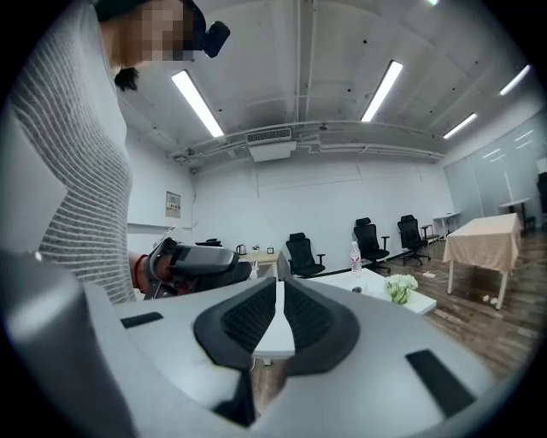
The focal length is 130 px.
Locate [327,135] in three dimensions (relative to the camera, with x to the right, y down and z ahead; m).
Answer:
(1.198, -1.842, 2.540)

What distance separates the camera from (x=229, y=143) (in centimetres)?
248.9

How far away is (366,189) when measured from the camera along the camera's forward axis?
8.831 feet

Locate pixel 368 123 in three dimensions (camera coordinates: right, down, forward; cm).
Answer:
(210.9, -209.3, 215.0)

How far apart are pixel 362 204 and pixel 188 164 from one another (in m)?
4.380

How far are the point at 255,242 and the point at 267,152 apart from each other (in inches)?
76.21

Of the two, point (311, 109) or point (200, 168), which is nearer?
point (311, 109)

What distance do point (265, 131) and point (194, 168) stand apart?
220.9cm

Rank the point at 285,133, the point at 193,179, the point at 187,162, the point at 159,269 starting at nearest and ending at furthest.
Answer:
the point at 159,269 < the point at 285,133 < the point at 187,162 < the point at 193,179

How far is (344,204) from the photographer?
106.26 inches

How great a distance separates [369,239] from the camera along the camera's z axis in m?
2.315

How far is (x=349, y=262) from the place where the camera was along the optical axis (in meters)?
2.528

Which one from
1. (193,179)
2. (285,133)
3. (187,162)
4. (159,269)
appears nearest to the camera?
(159,269)

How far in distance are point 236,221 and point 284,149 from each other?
189.0cm

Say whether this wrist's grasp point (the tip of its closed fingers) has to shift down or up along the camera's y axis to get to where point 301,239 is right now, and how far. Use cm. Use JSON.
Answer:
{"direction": "down", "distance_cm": 41.6}

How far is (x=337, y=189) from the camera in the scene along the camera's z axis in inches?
108.52

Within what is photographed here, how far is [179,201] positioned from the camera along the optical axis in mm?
2572

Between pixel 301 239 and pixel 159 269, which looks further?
pixel 301 239

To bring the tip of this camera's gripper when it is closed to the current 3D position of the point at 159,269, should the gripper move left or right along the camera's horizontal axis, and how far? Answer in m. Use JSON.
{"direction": "left", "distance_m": 0.145}

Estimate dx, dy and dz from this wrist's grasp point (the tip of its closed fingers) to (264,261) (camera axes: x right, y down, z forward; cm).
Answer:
(-14.5, 59.5, 170.3)

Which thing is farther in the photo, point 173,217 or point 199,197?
point 199,197

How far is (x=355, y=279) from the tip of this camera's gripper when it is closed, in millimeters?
810

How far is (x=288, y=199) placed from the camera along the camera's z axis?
2.823 metres

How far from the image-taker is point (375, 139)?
2442 millimetres

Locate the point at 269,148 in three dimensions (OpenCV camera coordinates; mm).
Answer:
(-108, -1365, 2409)

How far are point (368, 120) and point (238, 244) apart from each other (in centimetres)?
352.1

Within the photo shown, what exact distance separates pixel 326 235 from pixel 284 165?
6.109 feet
